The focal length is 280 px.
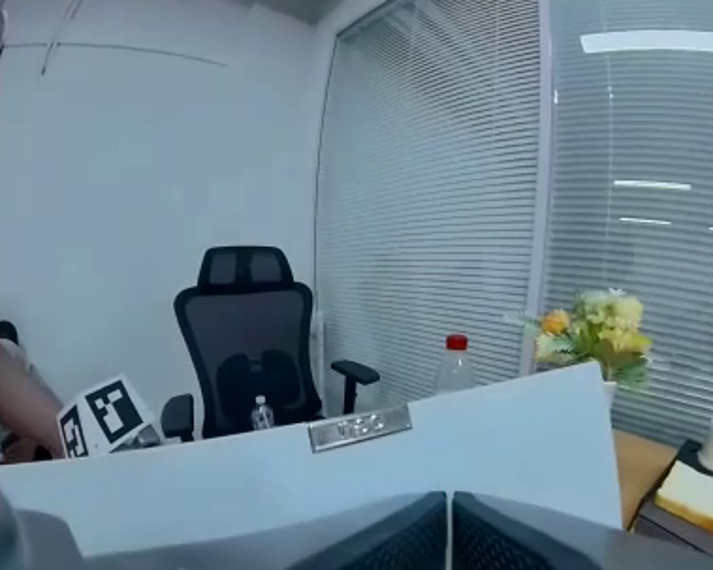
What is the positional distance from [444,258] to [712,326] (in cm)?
76.3

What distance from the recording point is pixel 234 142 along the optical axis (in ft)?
4.56

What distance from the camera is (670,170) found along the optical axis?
38.7cm

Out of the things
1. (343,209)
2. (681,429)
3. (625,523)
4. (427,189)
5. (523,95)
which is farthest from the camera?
(343,209)

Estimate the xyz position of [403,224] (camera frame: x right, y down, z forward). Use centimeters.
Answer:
(16.2, -22.0, 104.1)

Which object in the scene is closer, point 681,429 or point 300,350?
point 681,429

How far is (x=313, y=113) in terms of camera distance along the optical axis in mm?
1506

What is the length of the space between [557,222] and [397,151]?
66.3 cm

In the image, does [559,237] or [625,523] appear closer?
[625,523]

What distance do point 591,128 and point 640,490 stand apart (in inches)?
32.63

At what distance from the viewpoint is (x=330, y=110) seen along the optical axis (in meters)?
1.45

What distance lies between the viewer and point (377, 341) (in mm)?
1158

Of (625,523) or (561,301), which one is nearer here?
(625,523)

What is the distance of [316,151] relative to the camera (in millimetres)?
1510

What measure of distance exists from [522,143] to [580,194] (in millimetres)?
229

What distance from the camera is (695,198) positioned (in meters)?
0.34

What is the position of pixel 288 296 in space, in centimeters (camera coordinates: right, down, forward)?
(-27.7, 4.2, 122.1)

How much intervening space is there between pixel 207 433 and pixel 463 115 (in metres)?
1.39

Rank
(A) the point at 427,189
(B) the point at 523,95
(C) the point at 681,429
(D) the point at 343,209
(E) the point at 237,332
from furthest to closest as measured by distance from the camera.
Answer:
(D) the point at 343,209 > (E) the point at 237,332 > (A) the point at 427,189 > (B) the point at 523,95 > (C) the point at 681,429

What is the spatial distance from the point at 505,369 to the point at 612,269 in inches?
16.09

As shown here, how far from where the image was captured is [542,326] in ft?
0.96

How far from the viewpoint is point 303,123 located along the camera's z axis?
1.50 m

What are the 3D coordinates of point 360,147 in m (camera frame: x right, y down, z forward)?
(-0.006, -0.588, 1.244)
